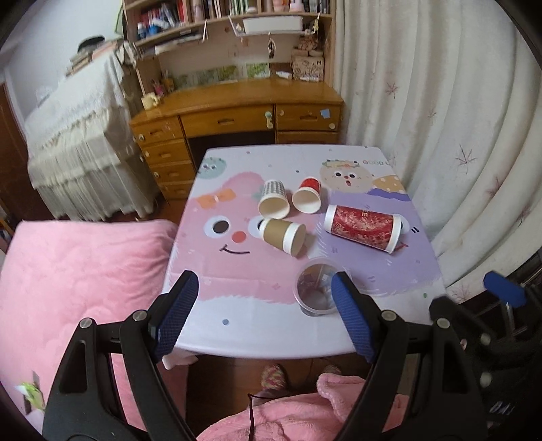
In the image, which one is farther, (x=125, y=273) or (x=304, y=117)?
(x=304, y=117)

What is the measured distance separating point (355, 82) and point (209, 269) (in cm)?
99.9

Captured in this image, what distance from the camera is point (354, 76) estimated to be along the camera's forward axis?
2.655ft

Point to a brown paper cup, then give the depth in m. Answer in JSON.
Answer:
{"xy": [283, 235], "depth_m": 0.435}

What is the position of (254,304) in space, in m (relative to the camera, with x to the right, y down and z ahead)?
(-0.024, 0.185, 0.405)

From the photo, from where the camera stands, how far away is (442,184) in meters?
0.40

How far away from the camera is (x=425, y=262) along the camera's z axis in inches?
16.73

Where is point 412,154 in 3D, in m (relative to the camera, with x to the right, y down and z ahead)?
(0.493, -0.202, 0.553)

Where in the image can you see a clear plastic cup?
(316, 289)

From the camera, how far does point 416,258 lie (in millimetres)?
437

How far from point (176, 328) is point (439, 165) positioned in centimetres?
63.1

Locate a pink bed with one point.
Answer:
[78,278]

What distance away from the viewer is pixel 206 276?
1.477 ft

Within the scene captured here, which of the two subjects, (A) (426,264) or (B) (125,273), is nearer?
(A) (426,264)

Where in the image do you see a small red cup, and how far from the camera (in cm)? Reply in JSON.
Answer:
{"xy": [307, 196], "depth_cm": 52.7}

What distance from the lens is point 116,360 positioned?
40.0 centimetres

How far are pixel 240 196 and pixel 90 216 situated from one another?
184.8 centimetres

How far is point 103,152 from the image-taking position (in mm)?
1075

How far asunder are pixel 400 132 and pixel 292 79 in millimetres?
1046

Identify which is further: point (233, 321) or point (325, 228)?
point (325, 228)

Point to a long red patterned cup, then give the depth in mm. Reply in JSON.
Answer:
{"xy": [362, 228], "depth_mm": 431}

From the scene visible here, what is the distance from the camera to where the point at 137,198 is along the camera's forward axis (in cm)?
138.9

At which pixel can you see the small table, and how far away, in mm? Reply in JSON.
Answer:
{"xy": [237, 326], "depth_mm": 376}
